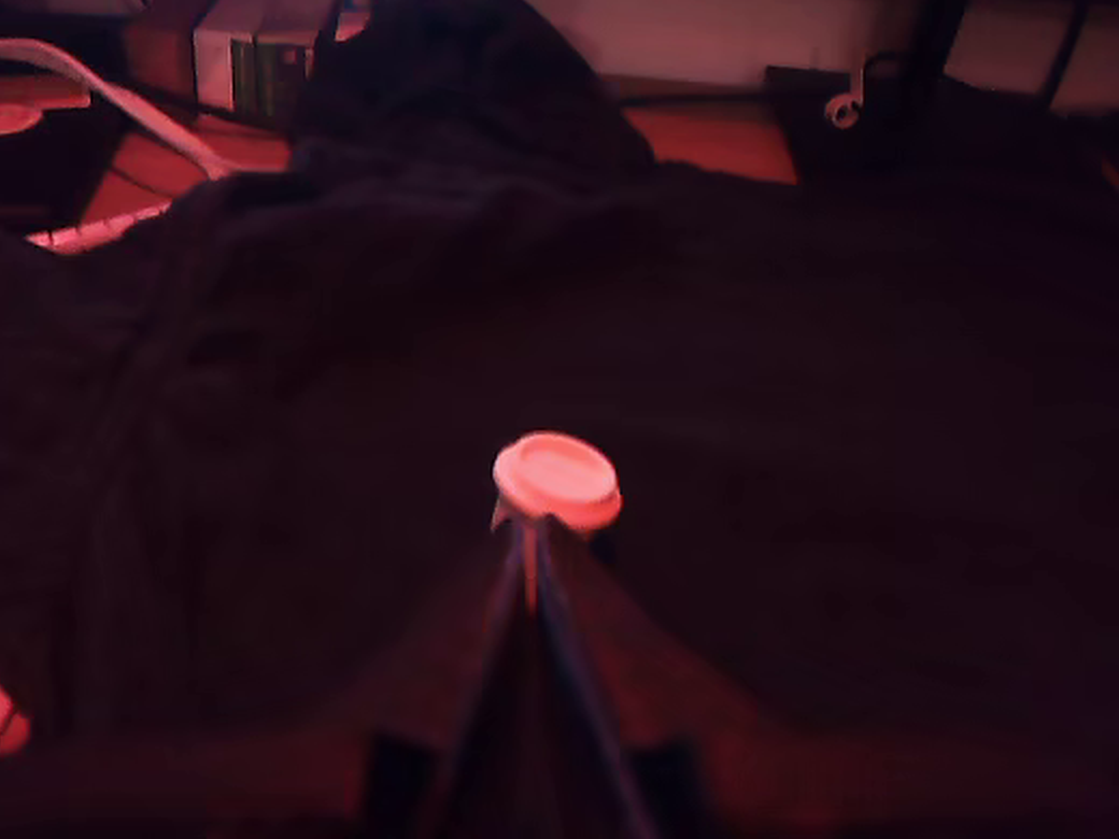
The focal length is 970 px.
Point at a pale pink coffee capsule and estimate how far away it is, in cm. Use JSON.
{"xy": [558, 480], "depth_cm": 26.7}
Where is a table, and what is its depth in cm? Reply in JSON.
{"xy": [827, 450], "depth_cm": 34.7}
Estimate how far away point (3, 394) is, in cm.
28.6
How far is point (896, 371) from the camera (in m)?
0.387
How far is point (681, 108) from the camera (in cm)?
60.5
